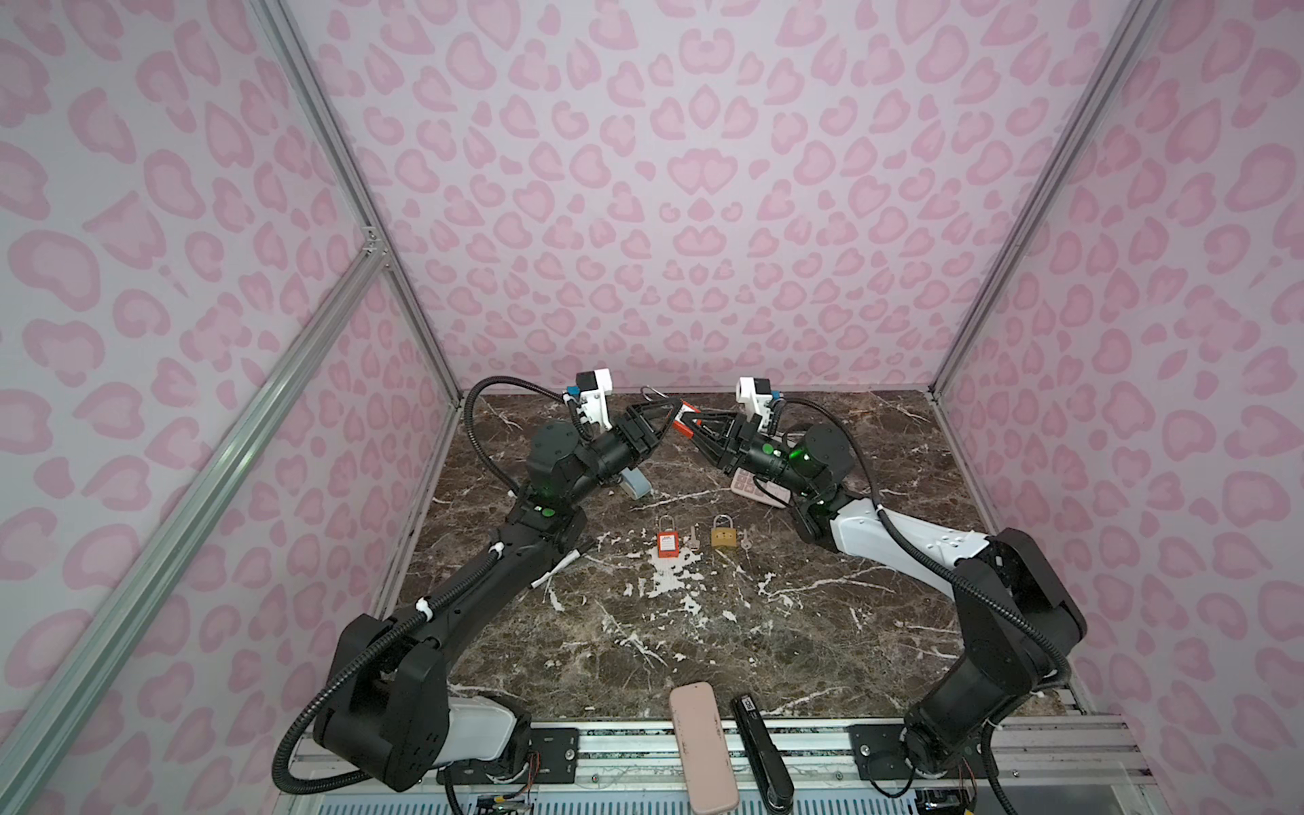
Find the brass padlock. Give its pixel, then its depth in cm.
(728, 537), 96.7 cm
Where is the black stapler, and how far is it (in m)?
(775, 785), 0.686 m
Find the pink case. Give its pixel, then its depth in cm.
(708, 772), 71.3 cm
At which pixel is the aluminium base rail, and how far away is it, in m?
(1106, 765), 0.742 m
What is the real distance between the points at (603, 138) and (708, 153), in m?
0.178
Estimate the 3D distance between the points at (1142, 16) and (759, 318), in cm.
69.3
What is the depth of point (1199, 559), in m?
0.670
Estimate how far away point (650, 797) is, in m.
0.718
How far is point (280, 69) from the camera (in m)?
0.727
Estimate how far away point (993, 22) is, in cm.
73.0
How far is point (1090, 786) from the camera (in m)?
0.734
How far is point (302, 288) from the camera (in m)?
0.785
